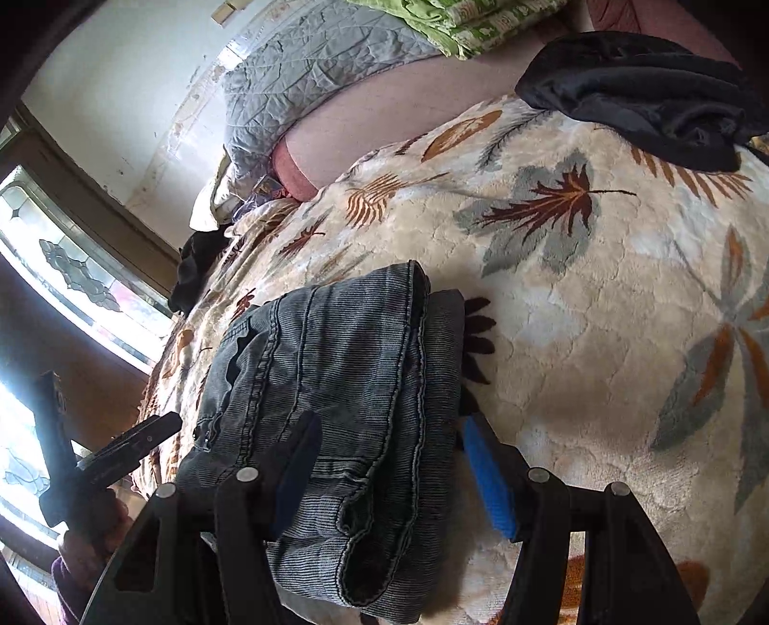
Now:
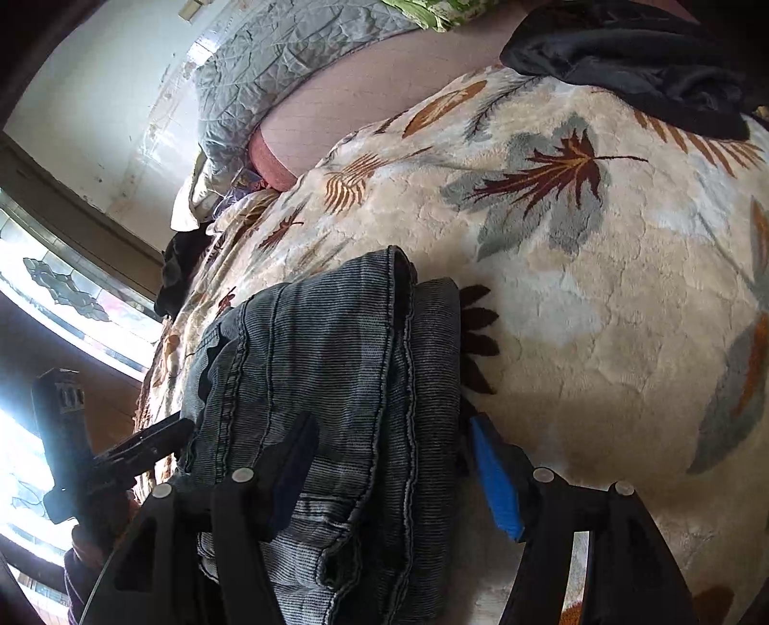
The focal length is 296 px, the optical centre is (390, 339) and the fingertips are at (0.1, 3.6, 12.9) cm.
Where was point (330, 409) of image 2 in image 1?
[352, 391]
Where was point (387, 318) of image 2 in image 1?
[405, 318]
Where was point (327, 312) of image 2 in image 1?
[355, 310]
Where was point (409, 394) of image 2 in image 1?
[420, 378]
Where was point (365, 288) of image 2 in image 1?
[389, 293]
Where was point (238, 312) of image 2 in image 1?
[271, 307]
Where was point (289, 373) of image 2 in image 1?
[318, 360]
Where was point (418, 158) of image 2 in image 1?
[435, 184]
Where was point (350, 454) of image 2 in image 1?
[369, 425]
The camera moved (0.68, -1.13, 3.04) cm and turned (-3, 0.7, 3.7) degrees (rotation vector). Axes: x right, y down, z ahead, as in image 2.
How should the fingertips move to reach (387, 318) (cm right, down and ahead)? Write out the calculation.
Match in image 1: (405, 318)
Lens distortion: small
Without the rotation = (405, 318) rotated by (3, -0.7, -3.7) degrees = (400, 302)
Disparity in y = 302 - 318 = -16 px
Pixels from centre = 302 - 339 = -37 px
Depth = (focal length · move down - pixels from centre · move ahead) / disparity = (296 · (-1.13) - (-37) · 3.04) / (-16) = (-334.48 - (-112.48)) / (-16) = -222 / (-16) = 13.9 cm
Right of the camera = (x - centre x) · depth / focal length = (387 - 390) · 13.9 / 296 = -0.1 cm
Down from the camera = (y - centre y) · depth / focal length = (318 - 339) · 13.9 / 296 = -1.0 cm
From the fingertips = (right, down, depth) - fingertips = (-0.1, -1.0, 13.9) - (0.1, 3.6, 12.9) = (-0.2, -4.6, 1.0) cm
Between the fingers? no
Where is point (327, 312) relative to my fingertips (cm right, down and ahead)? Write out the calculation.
Match in image 1: (355, 310)
Lens distortion: small
Without the rotation = (355, 310) rotated by (3, -0.7, -3.7) degrees = (349, 297)
Disparity in x = 349 - 327 = 22 px
Pixels from centre = 349 - 390 = -41 px
Depth = (focal length · move right - pixels from centre · move ahead) / disparity = (296 · 0.68 - (-41) · 3.04) / 22 = (201.28 - (-124.64)) / 22 = 325.92 / 22 = 14.8 cm
Right of the camera = (x - centre x) · depth / focal length = (327 - 390) · 14.8 / 296 = -3.2 cm
Down from the camera = (y - centre y) · depth / focal length = (312 - 339) · 14.8 / 296 = -1.4 cm
From the fingertips = (right, down, depth) - fingertips = (-3.2, -1.4, 14.8) - (0.1, 3.6, 12.9) = (-3.3, -5.0, 1.9) cm
Between the fingers? no
